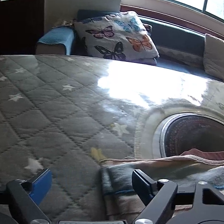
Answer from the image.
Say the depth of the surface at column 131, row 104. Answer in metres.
0.32 m

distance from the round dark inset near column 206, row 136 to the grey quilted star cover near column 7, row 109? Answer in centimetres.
35 cm

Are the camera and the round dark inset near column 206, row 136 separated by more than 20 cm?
Yep

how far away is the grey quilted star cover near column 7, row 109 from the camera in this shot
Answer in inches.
10 in

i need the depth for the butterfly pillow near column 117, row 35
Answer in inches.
53 in

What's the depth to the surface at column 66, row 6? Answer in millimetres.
1543 mm

